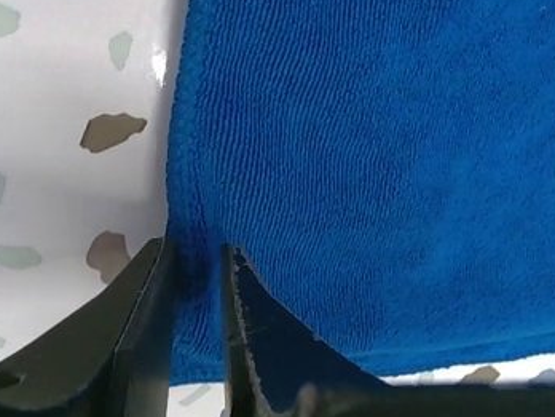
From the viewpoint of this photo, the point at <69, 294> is sixteen centimetres away.
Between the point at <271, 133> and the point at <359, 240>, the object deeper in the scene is the point at <359, 240>.
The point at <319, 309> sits eighteen centimetres from the camera.
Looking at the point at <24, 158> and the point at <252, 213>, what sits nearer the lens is the point at <24, 158>.
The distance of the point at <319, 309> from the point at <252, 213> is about four centimetres.
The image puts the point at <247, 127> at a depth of fifteen centimetres.
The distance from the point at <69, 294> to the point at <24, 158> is four centimetres.
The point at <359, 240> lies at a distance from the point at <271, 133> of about four centimetres.
